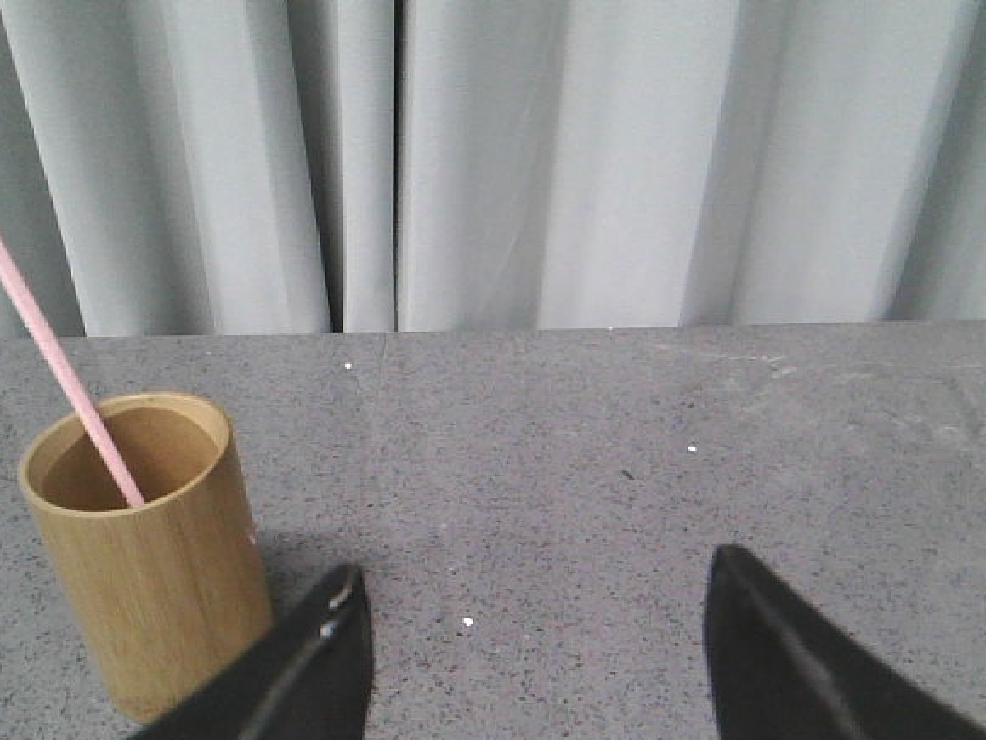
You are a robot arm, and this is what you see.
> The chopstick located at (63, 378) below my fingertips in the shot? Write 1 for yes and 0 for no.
0.
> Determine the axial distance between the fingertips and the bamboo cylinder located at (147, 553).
I'd say 17.7 centimetres.
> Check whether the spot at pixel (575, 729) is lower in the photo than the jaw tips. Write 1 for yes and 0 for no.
1.
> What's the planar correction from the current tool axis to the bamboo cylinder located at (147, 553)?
To center the bamboo cylinder located at (147, 553) on the tool axis, the gripper moves 14.9 centimetres to the left and 9.9 centimetres down.
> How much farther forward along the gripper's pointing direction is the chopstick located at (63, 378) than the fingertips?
That'd be 23.0 centimetres.
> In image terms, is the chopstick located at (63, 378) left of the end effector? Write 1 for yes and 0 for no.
1
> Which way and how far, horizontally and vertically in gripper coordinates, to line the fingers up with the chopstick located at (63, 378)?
Aligning the claw with the chopstick located at (63, 378) in the end effector's frame takes 19.9 centimetres to the left and 4.8 centimetres down.
